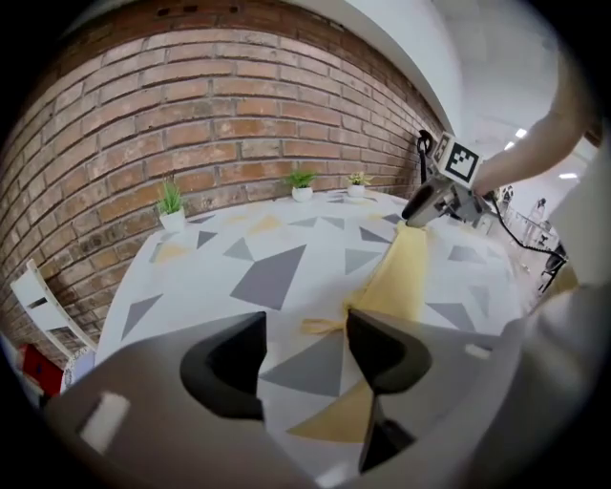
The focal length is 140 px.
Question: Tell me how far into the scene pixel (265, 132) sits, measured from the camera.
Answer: Looks like 33 cm.

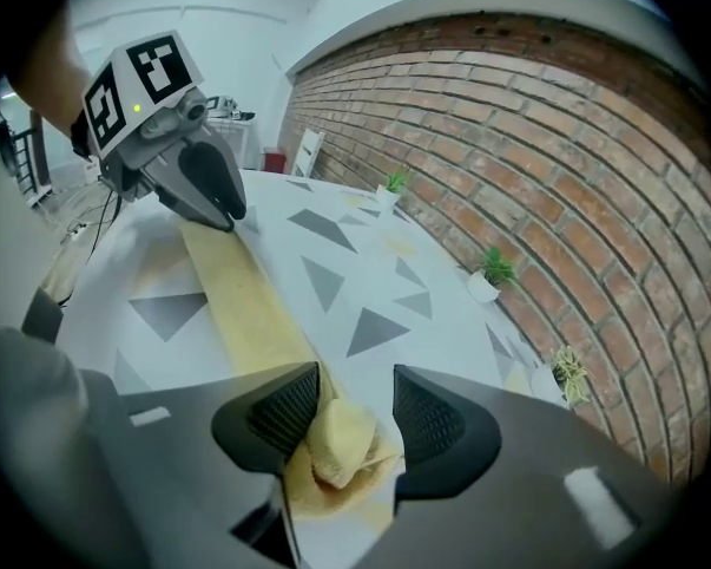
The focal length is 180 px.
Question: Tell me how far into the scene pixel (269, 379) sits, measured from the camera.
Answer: Looks like 8 cm.

